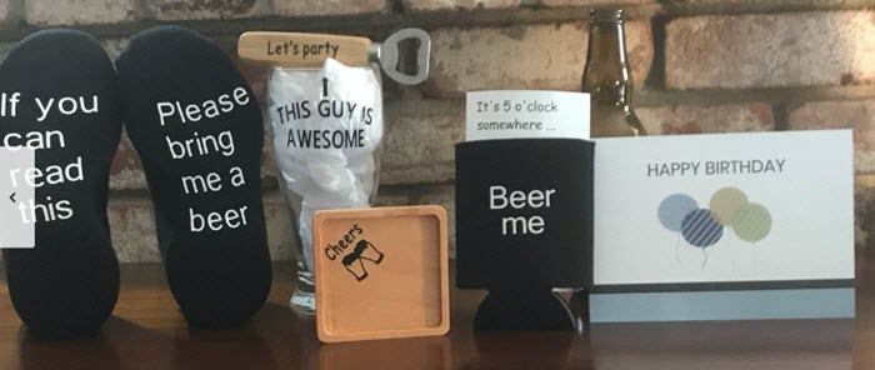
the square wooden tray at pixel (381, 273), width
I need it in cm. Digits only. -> 9.8
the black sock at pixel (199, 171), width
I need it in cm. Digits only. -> 8.3
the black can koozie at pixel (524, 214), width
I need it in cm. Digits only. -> 9.6
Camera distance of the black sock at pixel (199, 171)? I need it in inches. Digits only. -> 41.8
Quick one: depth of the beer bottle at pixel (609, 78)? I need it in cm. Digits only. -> 115.1
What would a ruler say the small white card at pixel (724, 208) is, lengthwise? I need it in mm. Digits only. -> 185
